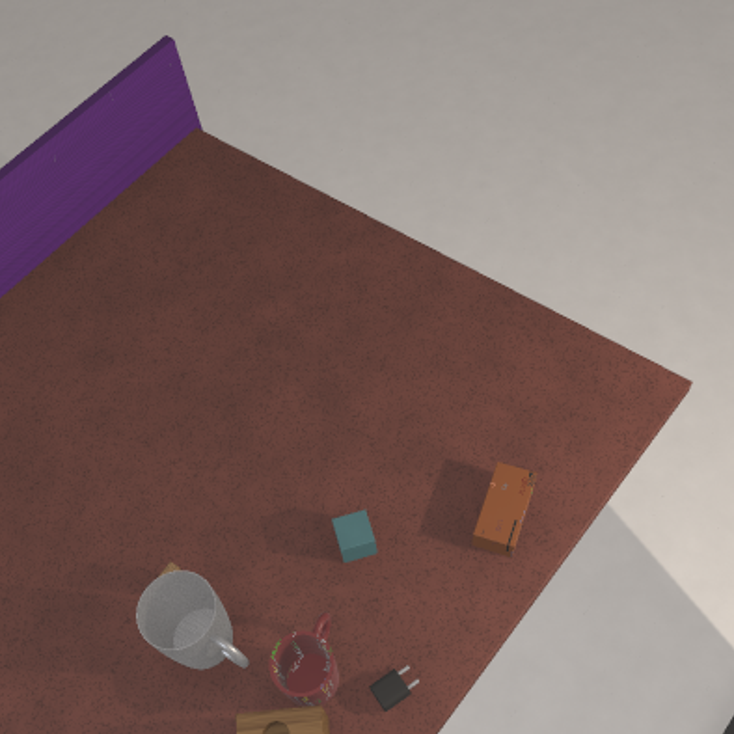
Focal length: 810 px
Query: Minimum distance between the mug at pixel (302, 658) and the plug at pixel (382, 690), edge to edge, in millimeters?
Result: 37
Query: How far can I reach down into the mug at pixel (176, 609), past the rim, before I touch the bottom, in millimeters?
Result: 114
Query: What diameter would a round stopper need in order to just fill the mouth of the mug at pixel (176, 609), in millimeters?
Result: 89
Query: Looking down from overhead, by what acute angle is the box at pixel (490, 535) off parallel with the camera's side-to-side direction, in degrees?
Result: 70
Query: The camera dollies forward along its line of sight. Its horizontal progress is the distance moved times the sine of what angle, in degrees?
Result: 35
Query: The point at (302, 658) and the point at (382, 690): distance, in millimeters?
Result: 107
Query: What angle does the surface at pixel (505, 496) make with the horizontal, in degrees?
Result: 0
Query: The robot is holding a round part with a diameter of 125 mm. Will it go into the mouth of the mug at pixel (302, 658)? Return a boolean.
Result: False
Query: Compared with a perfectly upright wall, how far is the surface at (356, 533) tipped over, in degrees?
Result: 89
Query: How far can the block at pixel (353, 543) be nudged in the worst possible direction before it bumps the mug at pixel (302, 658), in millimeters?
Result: 79
